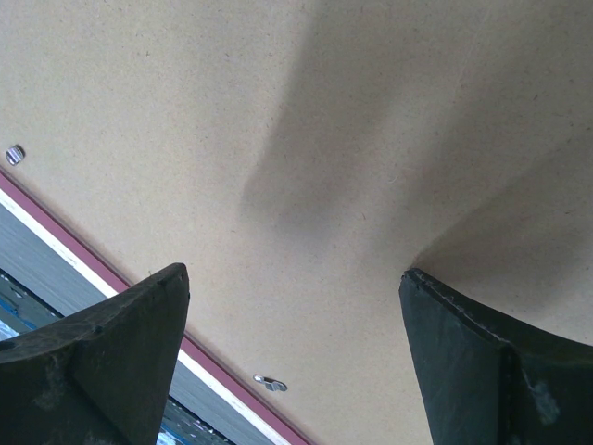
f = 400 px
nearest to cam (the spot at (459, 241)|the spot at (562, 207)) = spot at (562, 207)
